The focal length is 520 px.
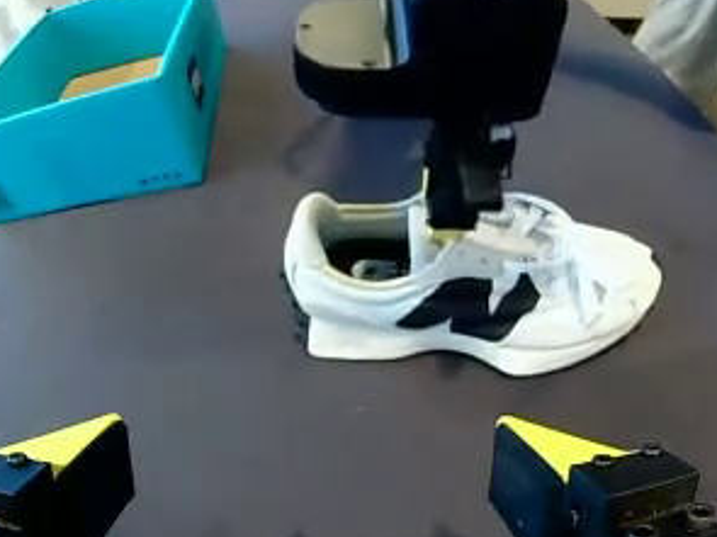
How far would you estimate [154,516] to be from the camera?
1.046ft

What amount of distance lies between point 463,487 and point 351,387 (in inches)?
4.41

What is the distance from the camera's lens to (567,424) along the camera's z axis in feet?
1.118

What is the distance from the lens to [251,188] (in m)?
0.530

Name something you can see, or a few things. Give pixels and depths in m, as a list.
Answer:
- sneaker (477,295): 0.332 m

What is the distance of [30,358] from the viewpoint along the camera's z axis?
1.342 ft

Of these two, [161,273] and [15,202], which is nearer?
[161,273]

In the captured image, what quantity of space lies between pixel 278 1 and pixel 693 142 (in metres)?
0.753

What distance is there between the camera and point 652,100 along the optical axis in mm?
577

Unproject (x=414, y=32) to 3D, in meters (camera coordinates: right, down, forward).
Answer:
(0.023, -0.092, 0.186)

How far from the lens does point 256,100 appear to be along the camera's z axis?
64.0cm

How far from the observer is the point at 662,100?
0.576m

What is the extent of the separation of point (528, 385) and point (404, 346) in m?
0.099

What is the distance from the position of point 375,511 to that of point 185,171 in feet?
1.288

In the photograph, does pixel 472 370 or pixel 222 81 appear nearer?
pixel 472 370

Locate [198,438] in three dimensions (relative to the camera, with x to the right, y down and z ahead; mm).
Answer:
(-118, 130, 358)

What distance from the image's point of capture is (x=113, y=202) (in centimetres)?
53.8

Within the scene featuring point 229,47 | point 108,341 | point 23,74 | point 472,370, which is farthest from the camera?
point 229,47
